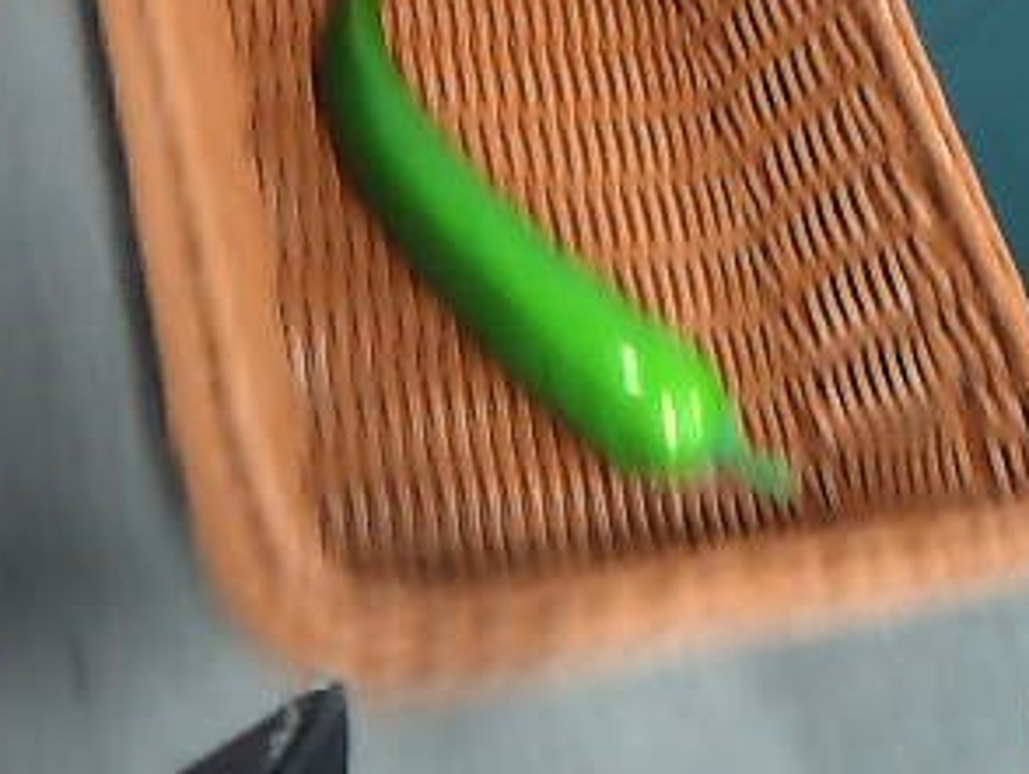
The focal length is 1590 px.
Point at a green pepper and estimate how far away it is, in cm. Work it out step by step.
Position in the image: (523, 271)
Endpoints: (327, 32), (702, 481)
Size in the image = sqrt((702 - 327)^2 + (481 - 32)^2) = 585 px
Actual size: about 14.4 cm
Depth = focal length * actual size / size in the image = 1590 * 14.4 / 585 = 39.1 cm
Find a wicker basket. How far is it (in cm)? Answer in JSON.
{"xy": [155, 201], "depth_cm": 31.1}
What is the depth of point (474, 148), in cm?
40.3
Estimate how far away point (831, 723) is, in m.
0.38
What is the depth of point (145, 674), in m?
0.33
